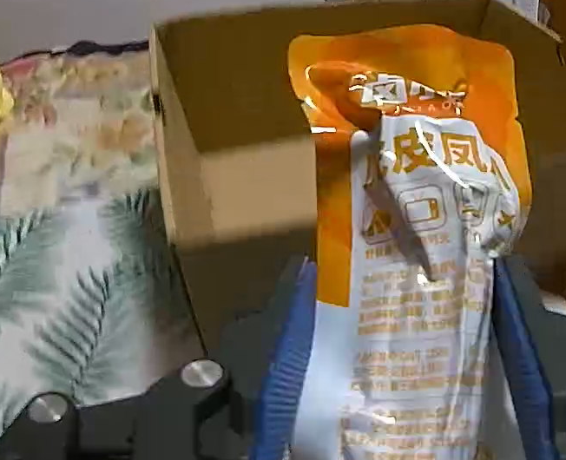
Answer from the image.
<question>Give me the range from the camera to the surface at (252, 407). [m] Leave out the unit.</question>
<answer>0.081</answer>
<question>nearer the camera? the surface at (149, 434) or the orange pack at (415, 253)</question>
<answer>surface at (149, 434)</answer>
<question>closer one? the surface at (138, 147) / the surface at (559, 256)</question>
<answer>surface at (559, 256)</answer>
